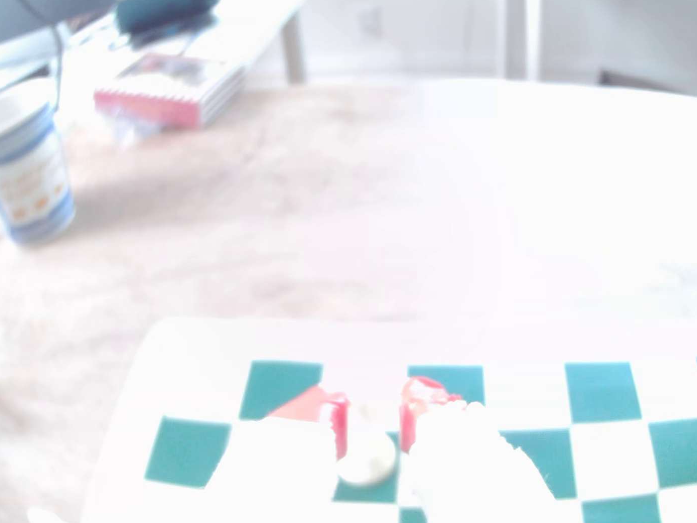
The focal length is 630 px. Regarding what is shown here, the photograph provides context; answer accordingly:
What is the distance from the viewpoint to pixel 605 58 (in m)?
1.980

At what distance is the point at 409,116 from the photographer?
1.591 feet

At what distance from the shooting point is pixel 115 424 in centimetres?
27.0

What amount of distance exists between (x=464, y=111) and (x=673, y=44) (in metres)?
1.864

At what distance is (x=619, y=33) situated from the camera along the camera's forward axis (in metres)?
1.896

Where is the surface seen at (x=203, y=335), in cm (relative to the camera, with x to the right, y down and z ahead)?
(-7.5, 3.8, 31.4)

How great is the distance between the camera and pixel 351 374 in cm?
28.5

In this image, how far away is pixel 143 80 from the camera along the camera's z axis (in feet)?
1.630

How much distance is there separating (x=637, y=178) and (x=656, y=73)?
1.924 m

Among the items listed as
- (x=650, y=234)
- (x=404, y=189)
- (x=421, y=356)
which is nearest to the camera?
(x=421, y=356)

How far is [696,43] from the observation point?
178.8 cm

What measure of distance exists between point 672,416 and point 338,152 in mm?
297

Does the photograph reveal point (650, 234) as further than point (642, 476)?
Yes

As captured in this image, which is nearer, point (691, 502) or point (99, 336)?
point (691, 502)

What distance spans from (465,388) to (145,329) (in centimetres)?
17.0

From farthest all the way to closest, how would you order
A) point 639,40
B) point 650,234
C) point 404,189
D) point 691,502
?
1. point 639,40
2. point 404,189
3. point 650,234
4. point 691,502

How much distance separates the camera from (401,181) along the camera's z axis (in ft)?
1.339

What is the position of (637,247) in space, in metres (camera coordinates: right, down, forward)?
(0.172, -0.009, 0.334)

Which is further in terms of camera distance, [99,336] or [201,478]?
[99,336]

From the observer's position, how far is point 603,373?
0.268 metres

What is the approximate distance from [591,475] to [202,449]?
0.553 ft

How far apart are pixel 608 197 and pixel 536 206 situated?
5.4cm

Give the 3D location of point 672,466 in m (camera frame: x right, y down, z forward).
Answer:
(0.141, 0.089, 0.222)
